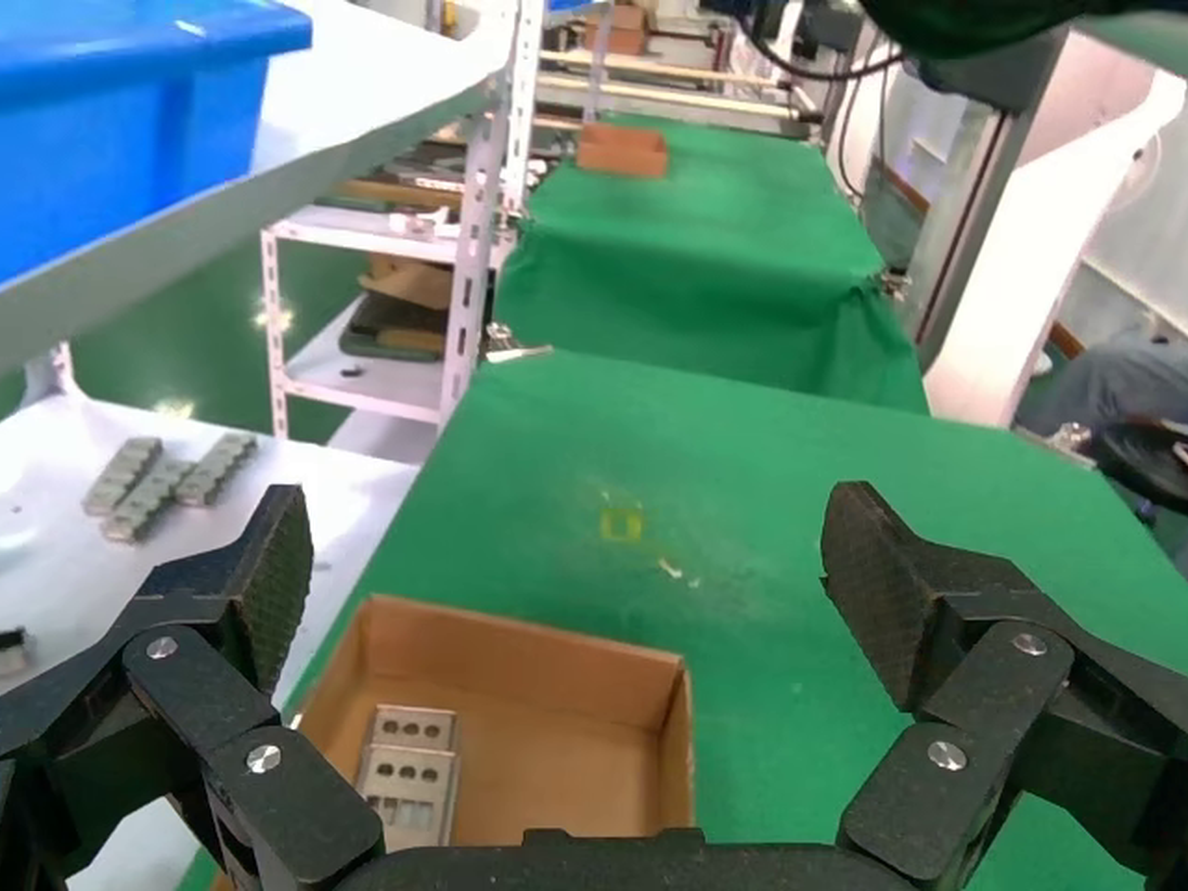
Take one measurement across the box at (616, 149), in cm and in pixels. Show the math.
Real size ≈ 17.5 cm
Edge pixels: (579, 145), (668, 155)
Apparent size = √((668 − 579)² + (155 − 145)²) = 90 px
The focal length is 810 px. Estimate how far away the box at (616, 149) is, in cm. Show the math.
Depth = focal length × real size / apparent size = 810 × 17.5 / 90 = 157.5 cm
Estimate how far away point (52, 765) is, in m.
0.094
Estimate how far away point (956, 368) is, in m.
1.772
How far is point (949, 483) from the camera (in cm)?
71.5
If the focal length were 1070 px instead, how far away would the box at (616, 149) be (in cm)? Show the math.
Depth = focal length × real size / apparent size = 1070 × 17.5 / 90 = 208.1 cm
